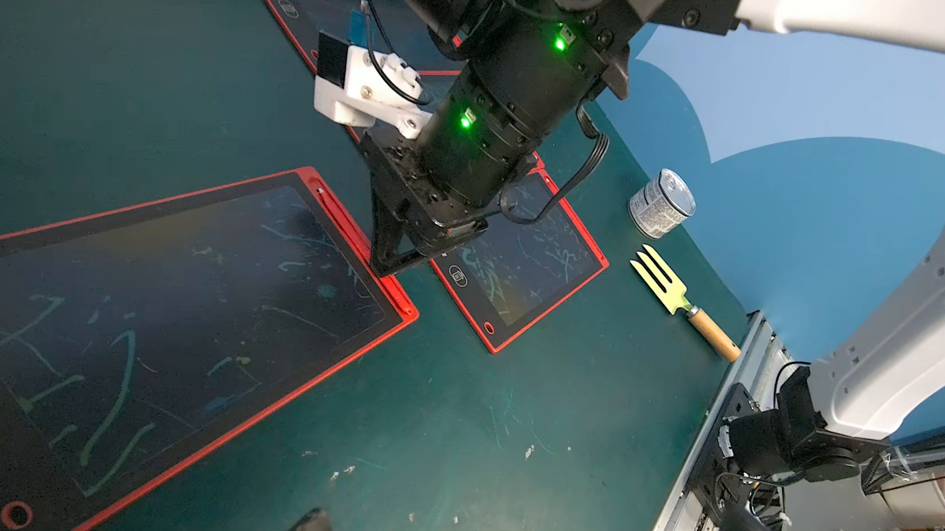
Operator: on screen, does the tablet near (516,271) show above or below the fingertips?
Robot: above
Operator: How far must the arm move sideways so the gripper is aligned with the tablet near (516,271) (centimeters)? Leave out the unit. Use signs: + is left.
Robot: +1
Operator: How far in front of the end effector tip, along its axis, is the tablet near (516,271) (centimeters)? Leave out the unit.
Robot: 29
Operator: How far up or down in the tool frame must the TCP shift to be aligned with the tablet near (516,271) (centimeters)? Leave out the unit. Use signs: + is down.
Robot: +7
